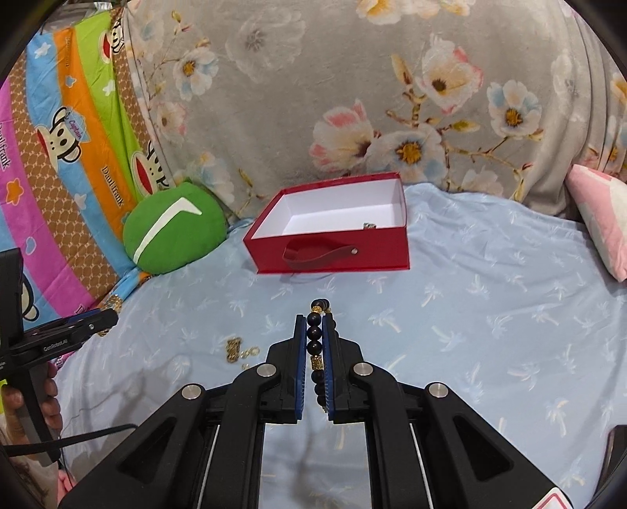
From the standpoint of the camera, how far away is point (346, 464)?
177mm

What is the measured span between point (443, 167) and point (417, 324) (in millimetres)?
451

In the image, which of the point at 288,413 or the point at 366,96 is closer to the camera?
the point at 288,413

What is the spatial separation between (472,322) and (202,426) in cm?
34.9

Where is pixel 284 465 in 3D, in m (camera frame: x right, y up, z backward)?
(-0.032, -0.209, -0.185)

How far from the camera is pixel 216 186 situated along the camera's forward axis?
719 mm

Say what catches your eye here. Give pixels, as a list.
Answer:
- dark bead bracelet (316, 345)

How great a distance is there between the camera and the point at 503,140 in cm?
41.1

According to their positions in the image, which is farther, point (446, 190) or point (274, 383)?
point (446, 190)

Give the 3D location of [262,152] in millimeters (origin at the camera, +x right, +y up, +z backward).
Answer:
(-148, 314, -626)

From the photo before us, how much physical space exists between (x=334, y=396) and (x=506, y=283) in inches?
16.25

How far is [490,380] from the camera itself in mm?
205

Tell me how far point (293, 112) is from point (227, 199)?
367 millimetres

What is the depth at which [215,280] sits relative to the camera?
54.9 centimetres

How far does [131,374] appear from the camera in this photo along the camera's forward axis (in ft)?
1.04

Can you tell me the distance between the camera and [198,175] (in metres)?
0.71

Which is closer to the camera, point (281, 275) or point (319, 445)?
point (319, 445)

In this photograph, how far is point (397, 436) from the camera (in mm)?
45
